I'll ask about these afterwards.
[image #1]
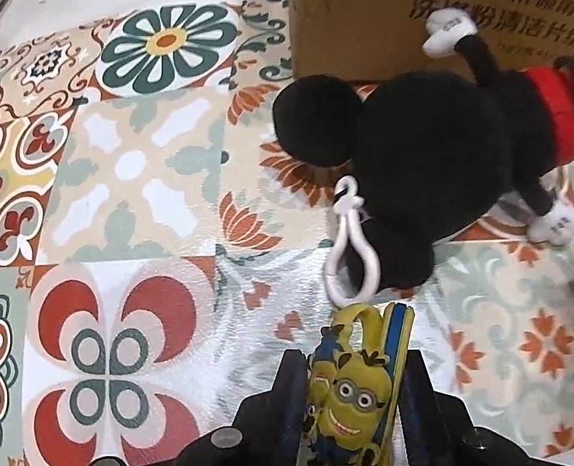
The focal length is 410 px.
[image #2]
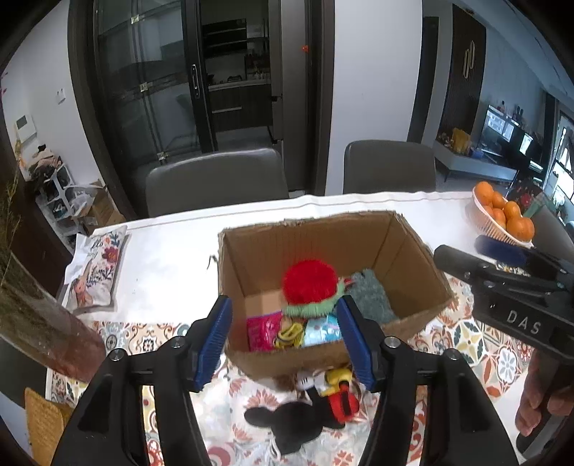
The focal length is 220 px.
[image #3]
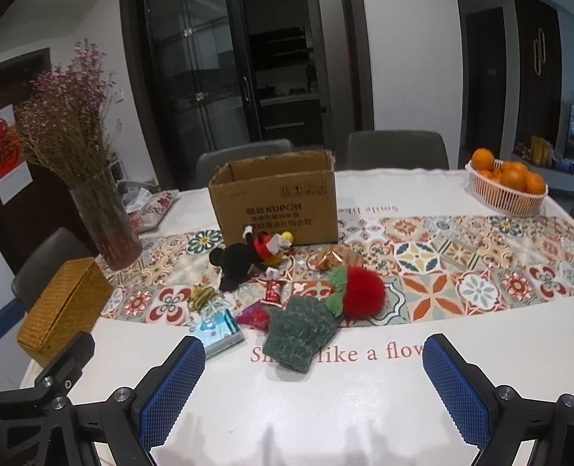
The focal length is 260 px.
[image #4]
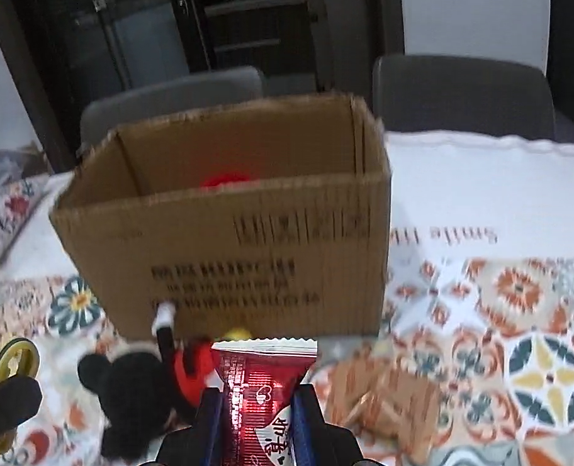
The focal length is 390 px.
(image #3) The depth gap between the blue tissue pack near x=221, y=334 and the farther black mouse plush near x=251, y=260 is 111 mm.
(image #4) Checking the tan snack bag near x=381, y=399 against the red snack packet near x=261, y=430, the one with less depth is the red snack packet.
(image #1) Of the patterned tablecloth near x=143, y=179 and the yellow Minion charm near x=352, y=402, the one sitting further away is the patterned tablecloth.
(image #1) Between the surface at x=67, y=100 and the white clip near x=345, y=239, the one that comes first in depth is the white clip near x=345, y=239.
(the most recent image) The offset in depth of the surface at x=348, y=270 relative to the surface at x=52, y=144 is -1291 mm.
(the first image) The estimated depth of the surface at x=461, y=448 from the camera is 69 mm.
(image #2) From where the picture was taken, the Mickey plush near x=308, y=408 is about 196 mm away.
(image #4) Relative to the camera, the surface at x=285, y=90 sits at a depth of 2995 mm.
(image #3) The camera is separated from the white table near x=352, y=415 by 244 mm.
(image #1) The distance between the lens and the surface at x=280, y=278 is 164 mm.
